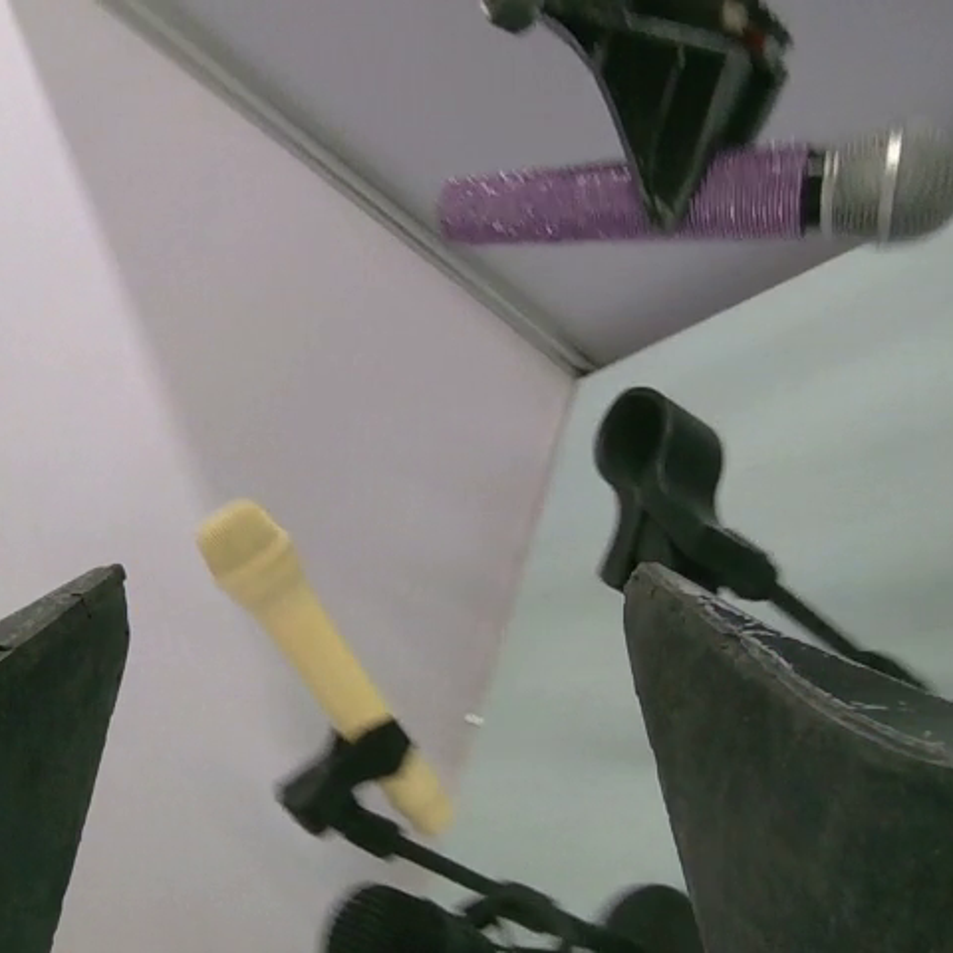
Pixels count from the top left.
With the gripper as reference, the cream microphone at (300, 636) sits to the left.
Measured from the camera, the empty clip at (658, 467) is 35.7 cm away.
The approach depth from the fingertips to the cream microphone at (300, 636) is about 16.2 cm.
The left/right gap between the gripper fingers and the empty clip at (658, 467) measures 11.7 cm to the right.
In the photo, the purple microphone at (558, 203) is found to the right of the gripper.
The purple microphone at (558, 203) lies at roughly 42.1 cm from the camera.
